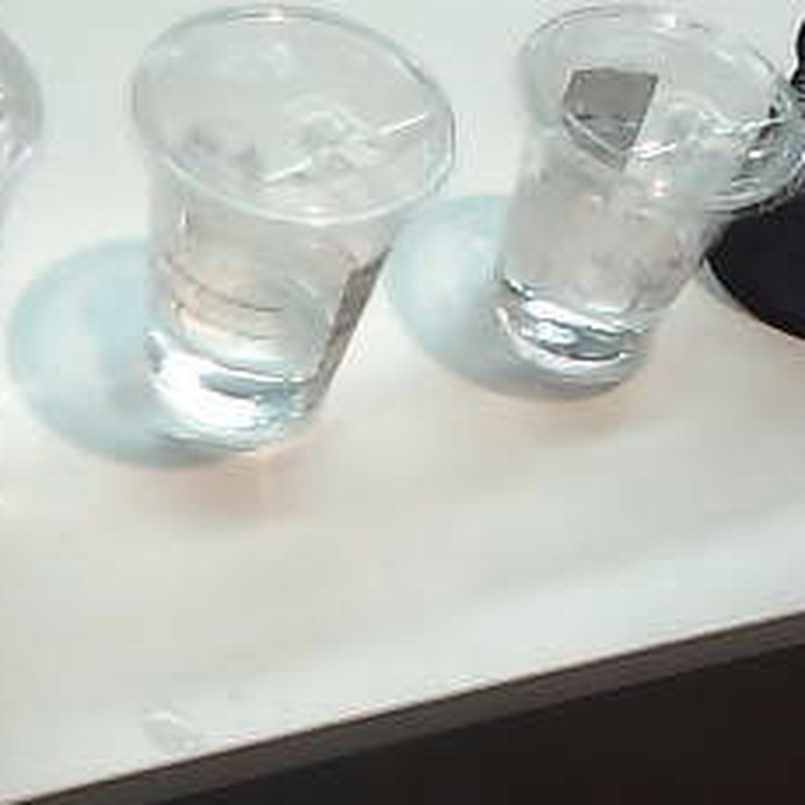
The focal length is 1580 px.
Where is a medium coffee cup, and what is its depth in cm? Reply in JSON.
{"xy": [285, 215], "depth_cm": 43.7}
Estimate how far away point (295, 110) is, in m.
0.460
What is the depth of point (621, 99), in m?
0.521
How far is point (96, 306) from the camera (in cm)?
56.4
